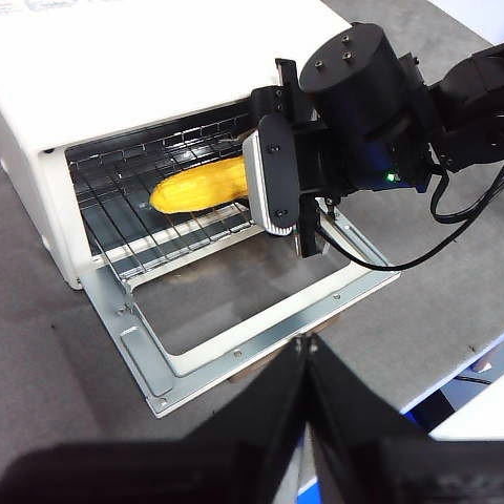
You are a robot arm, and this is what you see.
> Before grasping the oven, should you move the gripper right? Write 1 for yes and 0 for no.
0
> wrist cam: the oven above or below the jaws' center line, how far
Go 0.079 m up.
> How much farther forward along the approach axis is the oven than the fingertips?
That'd be 0.321 m.
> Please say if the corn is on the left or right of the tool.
Left!
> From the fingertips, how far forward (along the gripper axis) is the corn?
0.324 m ahead.
